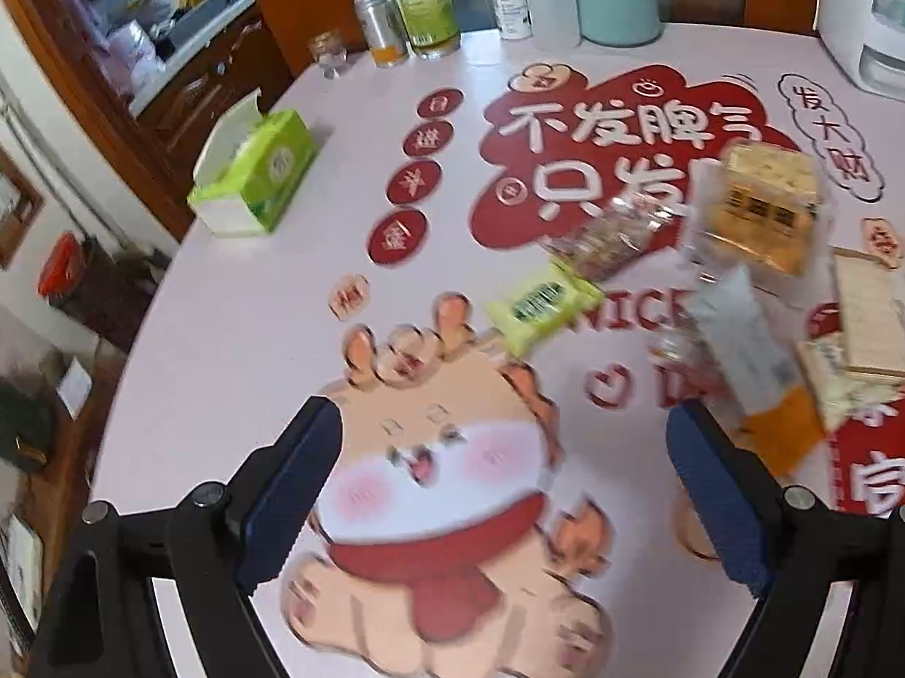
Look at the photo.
Tell me how wide the green snack packet at pixel x=552, y=297 is. (in centimetres) Digits only. 3.9
what length is the green snack packet at pixel x=552, y=297
(in centimetres) Digits only. 6.5
Tell me how far into the scene the green snack packet at pixel x=552, y=297 sits, measured from the camera. (in centimetres) Digits only. 29.8
